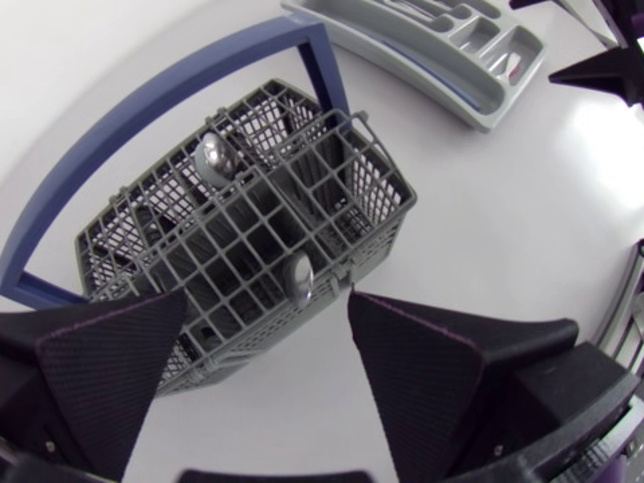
- How far is the blue handle at [97, 152] to the surface at [332, 12]?
- The blue handle at [97, 152] and the surface at [332, 12] are 48.4 cm apart.
- Would the surface at [251, 291] be farther from the viewpoint than the blue handle at [97, 152]? Answer yes or no.
- Yes
- From where this photo was taken, how far away is the surface at [239, 431]?
- The surface at [239, 431] lies at roughly 24.2 cm from the camera.
- The surface at [200, 399] is how far from the camera?
- From the viewpoint of this photo, the surface at [200, 399] is 25.4 cm away.
- Is the surface at [397, 259] farther from the camera than the surface at [370, 78], or is it the other way around?
- Between the surface at [397, 259] and the surface at [370, 78], the one lying at greater depth is the surface at [370, 78].
- please estimate depth for the surface at [121, 154]
- The distance between the lens and the surface at [121, 154] is 36.8 cm.
